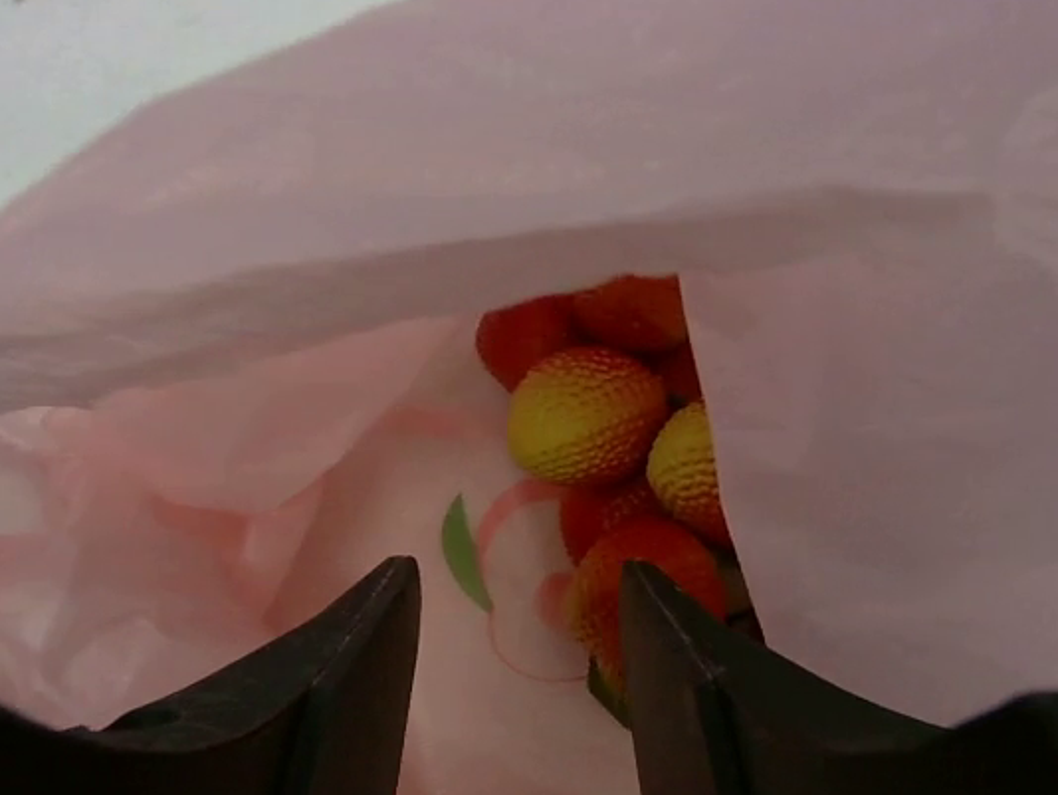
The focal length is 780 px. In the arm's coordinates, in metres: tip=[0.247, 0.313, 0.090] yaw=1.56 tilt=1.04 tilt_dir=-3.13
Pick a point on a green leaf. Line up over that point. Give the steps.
Green leaf: pixel (454, 538)
Where the gripper would land: (532, 589)
Gap right in the picture ≈ -0.023 m
Gap up in the picture ≈ 0.016 m
Picture right, in the arm's axes = (cos(yaw), sin(yaw)) = (cos(1.56), sin(1.56)) = (0.011, 1.000)
Picture up, in the arm's axes = (-sin(yaw), cos(yaw)) = (-1.000, 0.011)
Move = gap right * picture right + gap up * picture up = -0.023 * (0.011, 1.000) + 0.016 * (-1.000, 0.011) = (-0.016, -0.023) m
Target = tip + move = (0.247, 0.313) + (-0.016, -0.023) = (0.231, 0.290) m
Distance to move = sqrt((-0.016)^2 + (-0.023)^2) = 0.028 m
Lined up before moving (within 0.02 m)? 0.028 >= 0.02, so no
